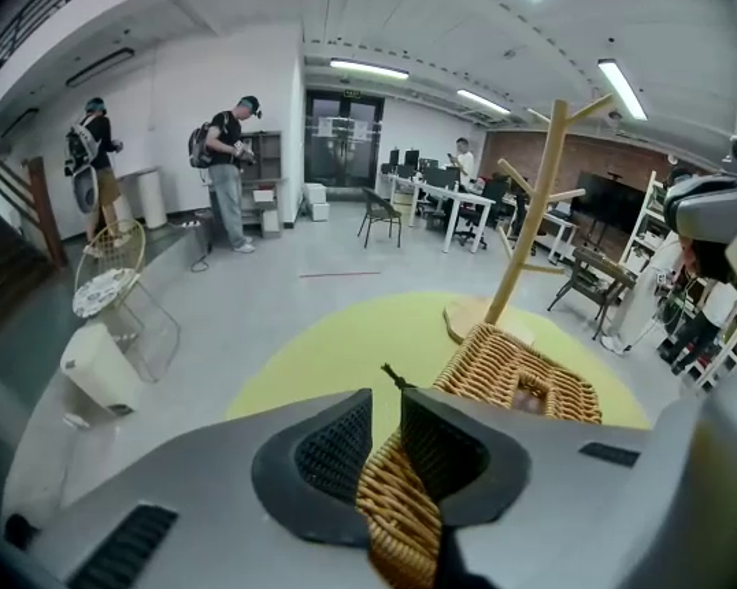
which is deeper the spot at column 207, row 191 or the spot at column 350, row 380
spot at column 207, row 191

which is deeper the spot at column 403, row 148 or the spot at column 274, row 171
spot at column 403, row 148

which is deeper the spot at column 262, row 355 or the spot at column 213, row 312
spot at column 213, row 312

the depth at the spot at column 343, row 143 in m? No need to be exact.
4.1

